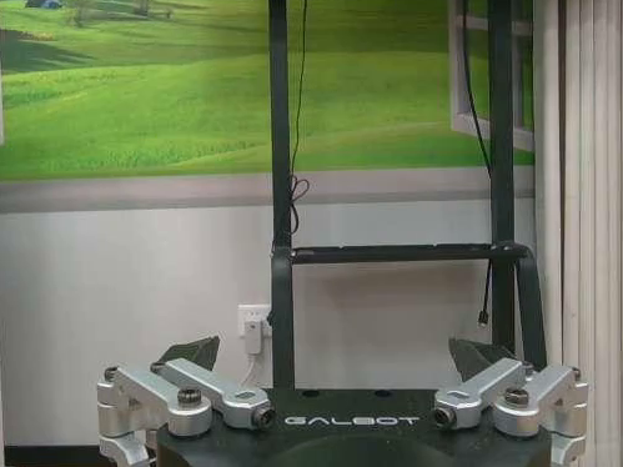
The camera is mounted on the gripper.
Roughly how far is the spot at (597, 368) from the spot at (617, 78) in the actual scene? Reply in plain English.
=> Just about 66.7 cm.
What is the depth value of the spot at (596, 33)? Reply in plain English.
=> Estimated at 109.6 cm.
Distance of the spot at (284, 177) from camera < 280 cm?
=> yep
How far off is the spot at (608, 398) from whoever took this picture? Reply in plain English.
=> That's 111.8 cm.
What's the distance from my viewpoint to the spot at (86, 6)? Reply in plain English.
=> Around 125.8 cm.
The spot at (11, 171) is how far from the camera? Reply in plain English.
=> Estimated at 127.7 cm.
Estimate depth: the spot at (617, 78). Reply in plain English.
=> Approximately 110.3 cm.
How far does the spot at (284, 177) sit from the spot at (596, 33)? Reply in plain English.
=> Close to 77.9 cm.
